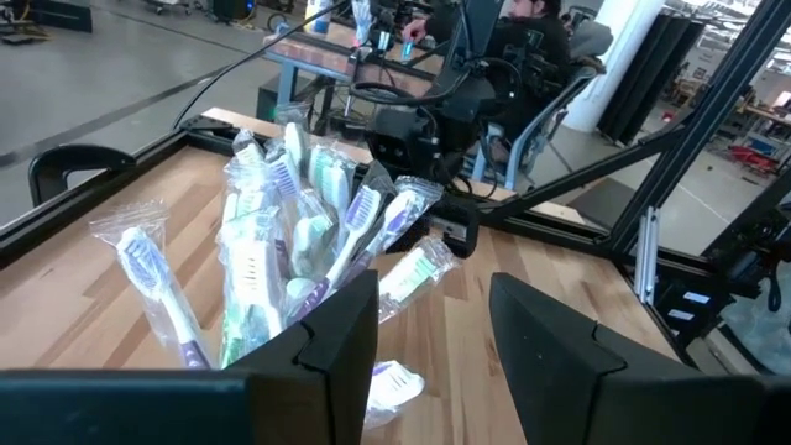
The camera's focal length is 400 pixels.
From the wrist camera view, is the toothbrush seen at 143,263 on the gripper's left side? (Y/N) Y.
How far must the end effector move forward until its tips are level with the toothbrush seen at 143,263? 5.6 centimetres in the pointing direction.
